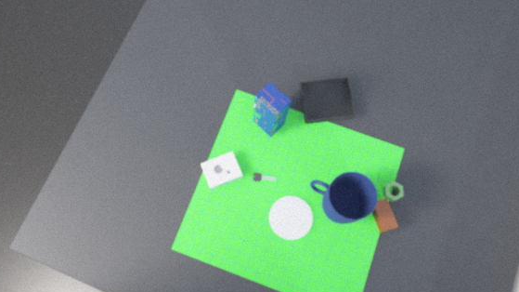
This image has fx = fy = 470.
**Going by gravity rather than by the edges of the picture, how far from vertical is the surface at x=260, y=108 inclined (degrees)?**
about 1°

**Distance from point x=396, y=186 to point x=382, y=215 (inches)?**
about 3.1 inches

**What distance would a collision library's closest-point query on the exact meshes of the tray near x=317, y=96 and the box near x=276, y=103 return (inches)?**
about 1.9 inches

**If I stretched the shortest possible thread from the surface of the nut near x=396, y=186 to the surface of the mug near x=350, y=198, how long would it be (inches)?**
about 2.1 inches

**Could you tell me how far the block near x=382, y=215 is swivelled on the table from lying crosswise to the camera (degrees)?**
about 72°

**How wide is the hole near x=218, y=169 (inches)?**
about 0.8 inches

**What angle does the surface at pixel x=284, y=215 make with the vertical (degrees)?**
about 90°

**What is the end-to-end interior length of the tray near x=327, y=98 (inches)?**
about 4.4 inches

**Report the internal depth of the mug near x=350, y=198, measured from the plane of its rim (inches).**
about 4.4 inches

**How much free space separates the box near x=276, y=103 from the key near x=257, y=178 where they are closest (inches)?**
about 3.5 inches

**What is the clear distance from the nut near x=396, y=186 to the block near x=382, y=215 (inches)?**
about 0.3 inches

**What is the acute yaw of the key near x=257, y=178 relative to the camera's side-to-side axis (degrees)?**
about 7°

